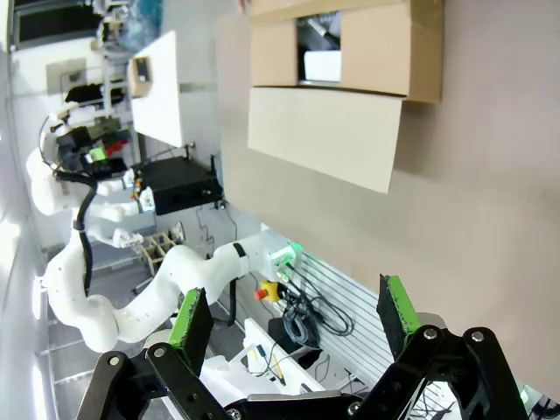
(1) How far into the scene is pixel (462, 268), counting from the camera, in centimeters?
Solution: The camera is 44.2 cm from pixel (462, 268).
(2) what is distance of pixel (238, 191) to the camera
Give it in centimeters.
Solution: Maybe 98.8 cm.
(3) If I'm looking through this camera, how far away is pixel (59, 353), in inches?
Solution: About 135.9 in from the camera.
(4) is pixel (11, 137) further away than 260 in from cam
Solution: no
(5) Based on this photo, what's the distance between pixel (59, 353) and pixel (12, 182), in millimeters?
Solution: Just about 2849 mm.
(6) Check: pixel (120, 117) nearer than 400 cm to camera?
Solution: no
